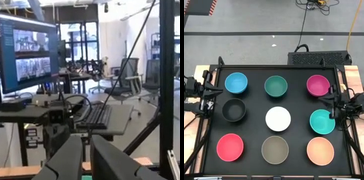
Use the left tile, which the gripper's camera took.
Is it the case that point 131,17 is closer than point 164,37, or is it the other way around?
point 164,37

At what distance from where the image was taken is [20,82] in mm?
1398

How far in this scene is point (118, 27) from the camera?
5861 millimetres

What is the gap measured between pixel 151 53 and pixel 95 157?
18.183 feet

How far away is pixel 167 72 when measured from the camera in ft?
2.636

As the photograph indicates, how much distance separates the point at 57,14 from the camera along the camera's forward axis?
5917 millimetres

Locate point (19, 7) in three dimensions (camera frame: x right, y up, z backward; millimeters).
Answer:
(-1751, 2031, -5904)

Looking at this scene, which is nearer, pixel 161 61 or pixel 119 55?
pixel 161 61

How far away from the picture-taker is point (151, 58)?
5.275 metres

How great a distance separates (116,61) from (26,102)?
4.420m

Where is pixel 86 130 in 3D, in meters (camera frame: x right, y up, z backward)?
(-0.021, -0.199, -1.187)

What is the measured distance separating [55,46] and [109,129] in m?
0.915

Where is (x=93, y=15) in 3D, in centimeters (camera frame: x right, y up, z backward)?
(6.8, 176.9, -591.8)

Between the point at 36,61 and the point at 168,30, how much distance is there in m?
0.997

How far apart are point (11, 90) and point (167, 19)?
2.876ft

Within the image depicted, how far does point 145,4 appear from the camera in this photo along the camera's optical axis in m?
6.067

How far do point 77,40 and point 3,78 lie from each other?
14.991ft

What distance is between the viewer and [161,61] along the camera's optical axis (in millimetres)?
813

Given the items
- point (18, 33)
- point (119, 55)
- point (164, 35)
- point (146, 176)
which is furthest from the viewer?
point (119, 55)

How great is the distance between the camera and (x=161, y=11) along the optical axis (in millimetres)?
780

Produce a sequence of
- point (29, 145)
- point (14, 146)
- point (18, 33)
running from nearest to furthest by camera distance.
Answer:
point (29, 145) → point (18, 33) → point (14, 146)

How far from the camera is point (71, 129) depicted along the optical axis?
0.746 metres

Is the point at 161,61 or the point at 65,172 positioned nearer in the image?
the point at 65,172
